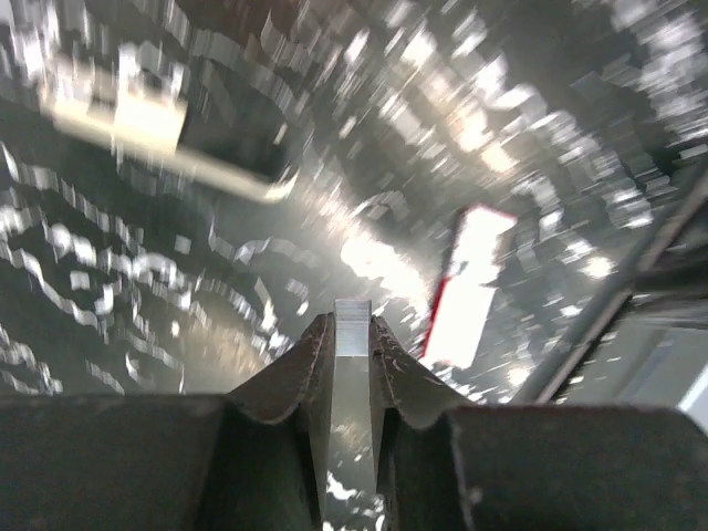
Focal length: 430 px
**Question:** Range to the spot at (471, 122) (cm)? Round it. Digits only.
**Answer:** 33

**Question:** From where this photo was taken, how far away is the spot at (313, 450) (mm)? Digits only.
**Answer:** 73

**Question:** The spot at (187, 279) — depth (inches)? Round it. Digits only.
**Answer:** 12

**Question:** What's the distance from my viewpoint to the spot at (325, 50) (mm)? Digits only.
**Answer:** 299

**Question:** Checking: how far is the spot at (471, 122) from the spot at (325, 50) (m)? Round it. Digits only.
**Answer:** 0.12

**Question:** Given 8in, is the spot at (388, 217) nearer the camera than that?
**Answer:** No.

